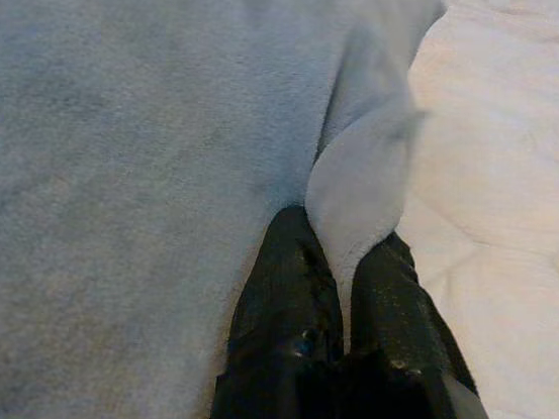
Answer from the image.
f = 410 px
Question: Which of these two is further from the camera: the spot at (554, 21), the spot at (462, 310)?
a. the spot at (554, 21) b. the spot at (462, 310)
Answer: a

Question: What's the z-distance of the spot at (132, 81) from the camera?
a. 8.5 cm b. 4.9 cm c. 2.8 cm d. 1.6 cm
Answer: a

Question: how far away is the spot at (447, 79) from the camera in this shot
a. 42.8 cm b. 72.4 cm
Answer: a

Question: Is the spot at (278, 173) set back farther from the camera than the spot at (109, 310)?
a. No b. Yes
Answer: b

